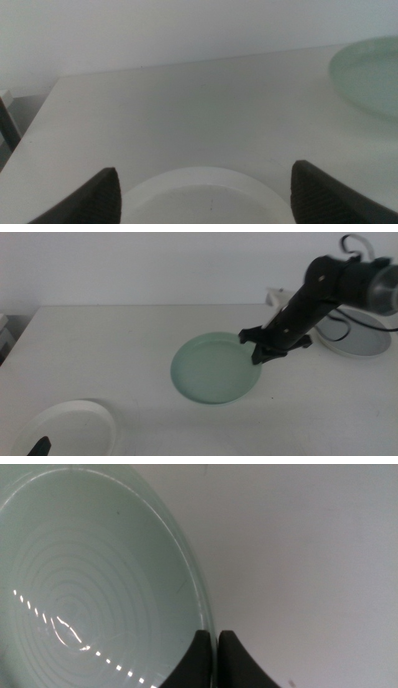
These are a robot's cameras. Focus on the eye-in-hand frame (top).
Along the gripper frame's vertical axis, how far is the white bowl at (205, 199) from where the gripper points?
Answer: down by 0.125 m
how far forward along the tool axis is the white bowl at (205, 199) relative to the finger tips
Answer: 0.151 m
